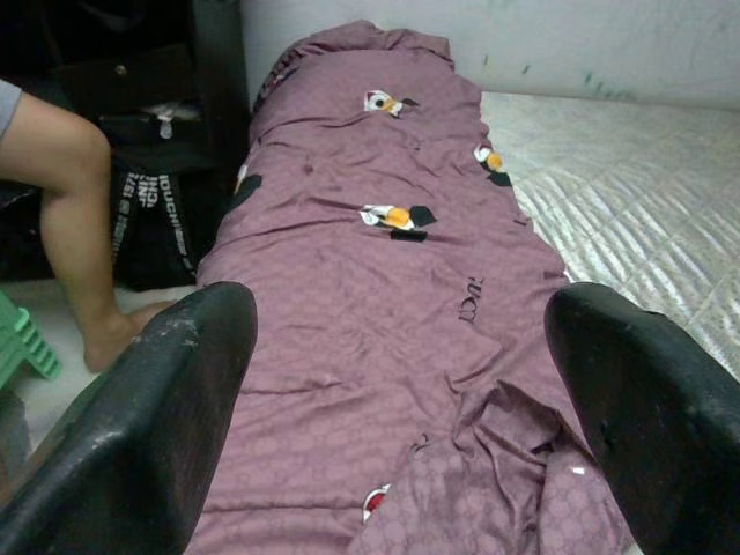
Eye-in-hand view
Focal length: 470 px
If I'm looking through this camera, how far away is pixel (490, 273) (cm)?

About 66.1 cm

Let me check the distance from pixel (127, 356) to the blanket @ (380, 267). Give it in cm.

About 59.8 cm

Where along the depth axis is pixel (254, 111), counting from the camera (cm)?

About 120.6 cm

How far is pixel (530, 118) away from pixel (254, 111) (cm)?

About 70.6 cm

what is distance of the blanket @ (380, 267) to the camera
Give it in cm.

About 66.1 cm

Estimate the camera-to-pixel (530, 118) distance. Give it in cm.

About 119.6 cm

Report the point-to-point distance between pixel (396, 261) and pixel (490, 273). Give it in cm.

About 13.4 cm

